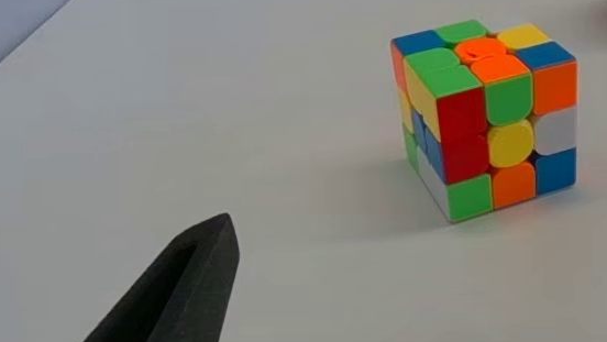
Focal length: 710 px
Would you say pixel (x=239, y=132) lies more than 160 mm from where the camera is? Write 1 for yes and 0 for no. 1
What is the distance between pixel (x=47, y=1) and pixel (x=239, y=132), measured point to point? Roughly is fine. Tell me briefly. Close to 277 mm.
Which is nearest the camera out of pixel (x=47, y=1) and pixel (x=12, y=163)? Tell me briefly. Pixel (x=12, y=163), it seems.
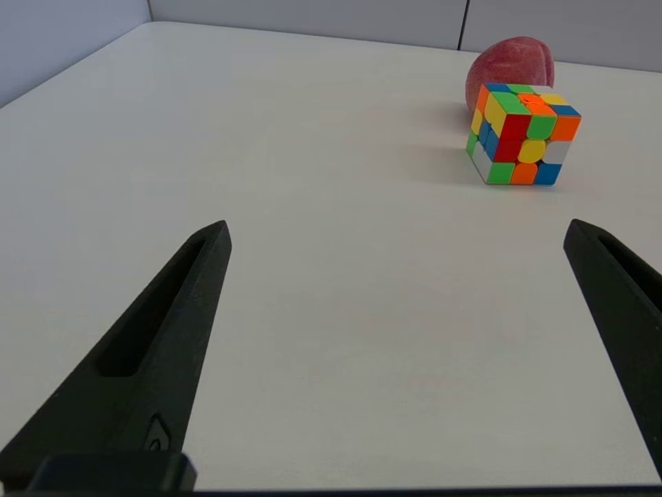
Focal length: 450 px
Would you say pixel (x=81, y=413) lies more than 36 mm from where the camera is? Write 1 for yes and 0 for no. 1
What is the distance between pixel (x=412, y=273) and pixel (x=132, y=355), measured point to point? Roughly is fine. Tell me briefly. Close to 185 mm.
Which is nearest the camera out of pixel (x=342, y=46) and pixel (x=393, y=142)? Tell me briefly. Pixel (x=393, y=142), it seems.
